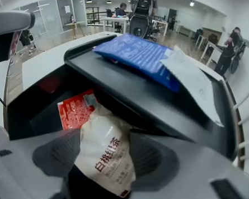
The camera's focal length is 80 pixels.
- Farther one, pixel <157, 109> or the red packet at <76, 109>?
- The red packet at <76, 109>
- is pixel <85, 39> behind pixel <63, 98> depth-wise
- Yes
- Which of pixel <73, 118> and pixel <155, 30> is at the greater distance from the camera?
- Pixel <155, 30>
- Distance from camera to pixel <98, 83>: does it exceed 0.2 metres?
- No
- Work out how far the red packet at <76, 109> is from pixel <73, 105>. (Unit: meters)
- 0.009 metres
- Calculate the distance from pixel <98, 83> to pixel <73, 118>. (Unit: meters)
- 0.073 metres
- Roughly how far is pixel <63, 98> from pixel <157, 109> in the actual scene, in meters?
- 0.151 metres
